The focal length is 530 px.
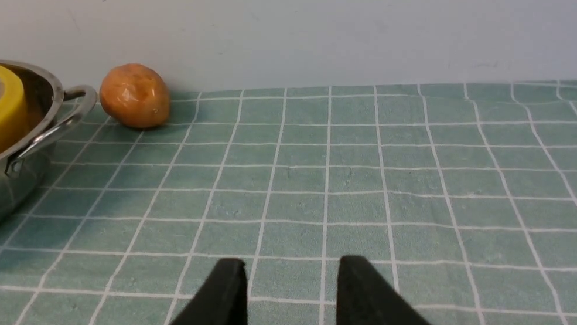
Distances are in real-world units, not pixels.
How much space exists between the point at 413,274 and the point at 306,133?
0.170m

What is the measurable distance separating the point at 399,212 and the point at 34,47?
1.223 ft

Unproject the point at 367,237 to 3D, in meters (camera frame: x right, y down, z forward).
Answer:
(0.049, 0.047, 0.337)

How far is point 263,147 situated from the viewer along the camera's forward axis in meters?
0.428

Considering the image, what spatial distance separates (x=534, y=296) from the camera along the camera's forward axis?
295 millimetres

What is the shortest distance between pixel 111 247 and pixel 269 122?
183 mm

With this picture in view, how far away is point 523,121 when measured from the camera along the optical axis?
1.481 ft

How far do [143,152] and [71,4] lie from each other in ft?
0.530

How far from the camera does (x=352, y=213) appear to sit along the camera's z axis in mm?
356

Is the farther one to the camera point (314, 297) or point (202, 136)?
point (202, 136)

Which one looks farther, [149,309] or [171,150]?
[171,150]

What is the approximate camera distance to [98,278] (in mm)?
310

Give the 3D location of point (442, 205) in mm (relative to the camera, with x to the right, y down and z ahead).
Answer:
(102, 29, 361)

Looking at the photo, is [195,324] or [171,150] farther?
[171,150]

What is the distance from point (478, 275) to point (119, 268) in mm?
209

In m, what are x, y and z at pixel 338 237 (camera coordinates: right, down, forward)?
(0.032, 0.047, 0.337)

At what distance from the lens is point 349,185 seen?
383 millimetres

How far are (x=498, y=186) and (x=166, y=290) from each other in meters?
0.236

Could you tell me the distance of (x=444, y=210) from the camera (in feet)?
1.173

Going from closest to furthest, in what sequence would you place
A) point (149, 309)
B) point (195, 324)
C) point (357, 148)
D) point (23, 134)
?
point (195, 324)
point (149, 309)
point (23, 134)
point (357, 148)

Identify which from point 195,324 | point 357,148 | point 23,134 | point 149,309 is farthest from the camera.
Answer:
point 357,148

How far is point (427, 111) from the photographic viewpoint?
0.470 metres

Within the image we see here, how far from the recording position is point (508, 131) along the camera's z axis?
0.440m
